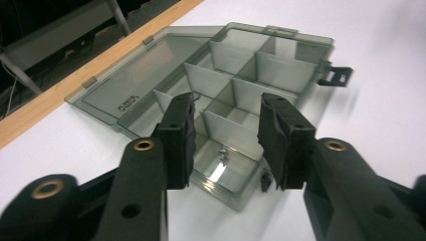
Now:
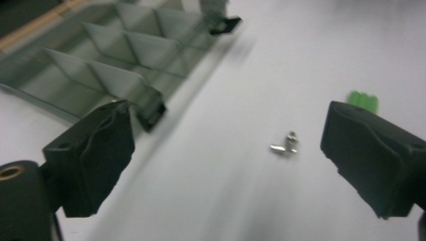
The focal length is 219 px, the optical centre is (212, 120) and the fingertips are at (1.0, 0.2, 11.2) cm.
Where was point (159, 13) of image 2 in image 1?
[259, 56]
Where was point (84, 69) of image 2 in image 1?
[198, 118]
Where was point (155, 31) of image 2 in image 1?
[252, 73]
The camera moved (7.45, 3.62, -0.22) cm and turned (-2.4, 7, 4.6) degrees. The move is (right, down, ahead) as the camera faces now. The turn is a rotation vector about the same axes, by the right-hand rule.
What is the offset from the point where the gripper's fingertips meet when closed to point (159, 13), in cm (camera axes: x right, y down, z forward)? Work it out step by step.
In image 1: (259, 56)
Lens distortion: small
Corrected for the turn = (259, 56) rotated by (2.4, -7, -4.6) degrees = (226, 45)
Parallax in x = 226 - 159 = 67 px
Pixels from centre = 226 - 212 = 14 px
Depth = (focal length * move right - pixels from centre * move ahead) / parallax = (219 * 7.45 - 14 * (-0.22)) / 67 = (1631.55 - (-3.08)) / 67 = 1634.63 / 67 = 24.4 cm
Right of the camera ≈ -6.0 cm
Down from the camera ≈ -12.0 cm
From the fingertips = (right, down, depth) - fingertips = (-6.0, -12.0, 24.4) - (1.0, 0.2, 11.2) = (-7.0, -12.2, 13.2) cm
Between the fingers? no
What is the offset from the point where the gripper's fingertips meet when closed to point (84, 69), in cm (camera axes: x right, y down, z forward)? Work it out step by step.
In image 1: (198, 118)
Lens distortion: small
Corrected for the turn = (198, 118) rotated by (2.4, -7, -4.6) degrees = (170, 111)
Parallax in x = 170 - 84 = 86 px
Pixels from centre = 170 - 212 = -42 px
Depth = (focal length * move right - pixels from centre * move ahead) / parallax = (219 * 7.45 - (-42) * (-0.22)) / 86 = (1631.55 - 9.24) / 86 = 1622.31 / 86 = 18.9 cm
Right of the camera = (x - centre x) * depth / focal length = (84 - 212) * 18.9 / 219 = -11.0 cm
Down from the camera = (y - centre y) * depth / focal length = (69 - 120) * 18.9 / 219 = -4.4 cm
From the fingertips = (right, down, depth) - fingertips = (-11.0, -4.4, 18.9) - (1.0, 0.2, 11.2) = (-12.0, -4.6, 7.7) cm
Between the fingers? no
